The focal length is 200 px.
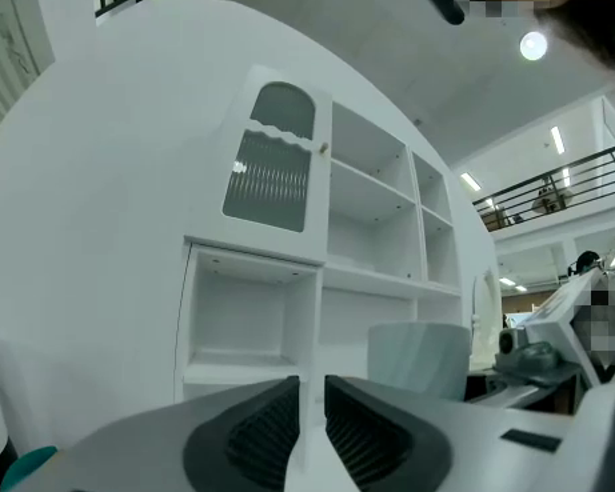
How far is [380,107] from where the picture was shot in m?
1.360

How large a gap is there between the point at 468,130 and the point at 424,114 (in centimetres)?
110.4

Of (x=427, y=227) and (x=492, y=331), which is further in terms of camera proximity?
(x=492, y=331)

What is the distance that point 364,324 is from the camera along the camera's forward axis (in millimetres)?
733

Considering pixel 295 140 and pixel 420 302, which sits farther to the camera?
pixel 420 302

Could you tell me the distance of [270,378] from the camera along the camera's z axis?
1.142ft

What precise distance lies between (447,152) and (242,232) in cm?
579.0

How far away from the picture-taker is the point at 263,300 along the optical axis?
23.21 inches

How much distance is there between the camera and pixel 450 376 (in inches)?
3.37

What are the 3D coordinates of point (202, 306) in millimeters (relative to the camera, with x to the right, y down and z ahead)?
(-296, 161, 509)

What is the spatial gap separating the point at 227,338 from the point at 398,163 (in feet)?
3.109

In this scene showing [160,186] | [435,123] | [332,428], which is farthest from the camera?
[435,123]

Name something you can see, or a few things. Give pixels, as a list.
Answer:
- cup (418, 359)

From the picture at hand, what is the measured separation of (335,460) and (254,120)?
2.954 feet

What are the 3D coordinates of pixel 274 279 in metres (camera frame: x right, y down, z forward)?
(-0.093, 0.091, 0.546)

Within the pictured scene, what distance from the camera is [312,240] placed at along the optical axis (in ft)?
1.464

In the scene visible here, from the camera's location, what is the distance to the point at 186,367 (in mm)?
301

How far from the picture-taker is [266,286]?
0.604 m
